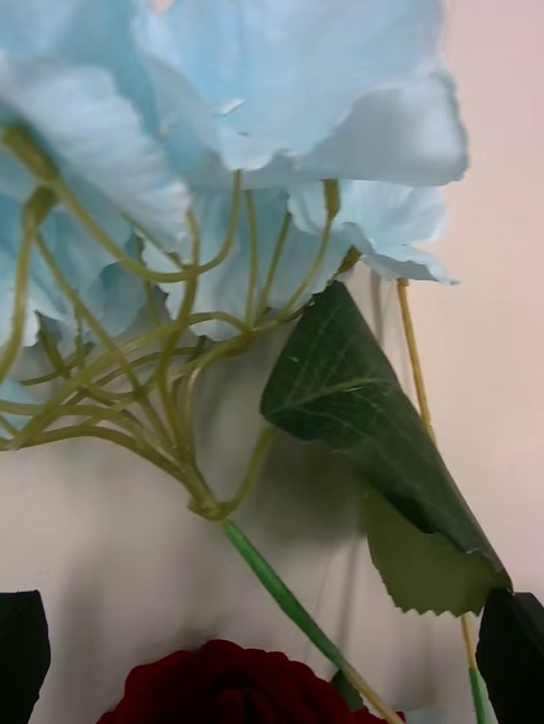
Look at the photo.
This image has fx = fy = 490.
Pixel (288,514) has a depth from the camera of 0.162 meters.
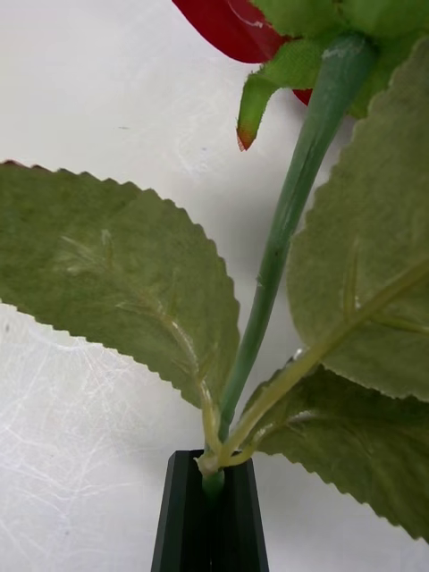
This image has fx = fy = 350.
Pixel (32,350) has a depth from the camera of 0.151 meters.
